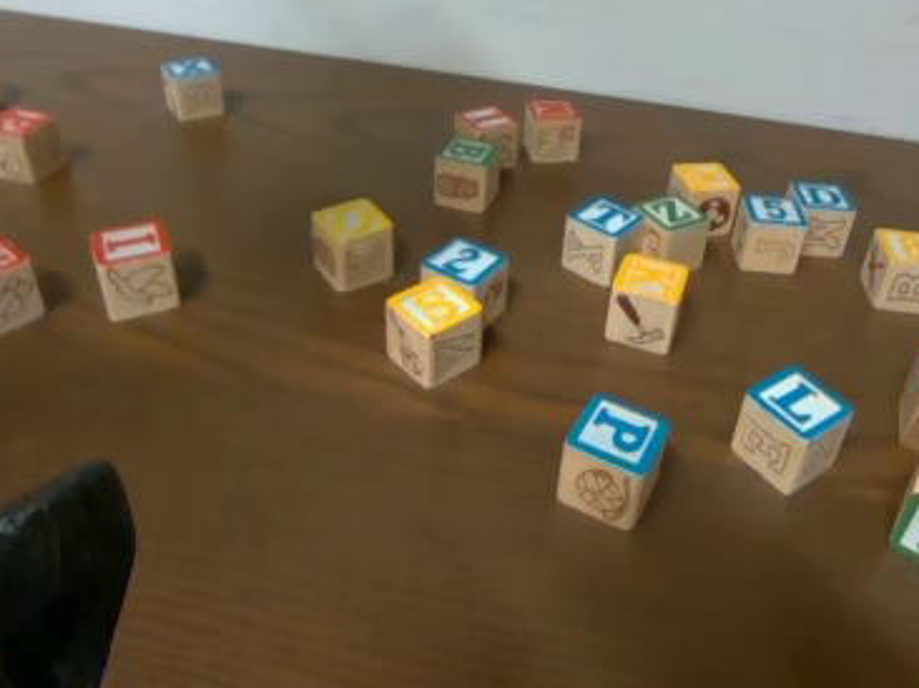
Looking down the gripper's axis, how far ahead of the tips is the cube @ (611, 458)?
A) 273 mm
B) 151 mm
B) 151 mm
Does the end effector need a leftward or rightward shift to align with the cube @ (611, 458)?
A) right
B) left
A) right
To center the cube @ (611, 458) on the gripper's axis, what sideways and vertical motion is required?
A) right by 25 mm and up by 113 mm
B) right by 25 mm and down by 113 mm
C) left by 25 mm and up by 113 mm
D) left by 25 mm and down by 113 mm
B) right by 25 mm and down by 113 mm
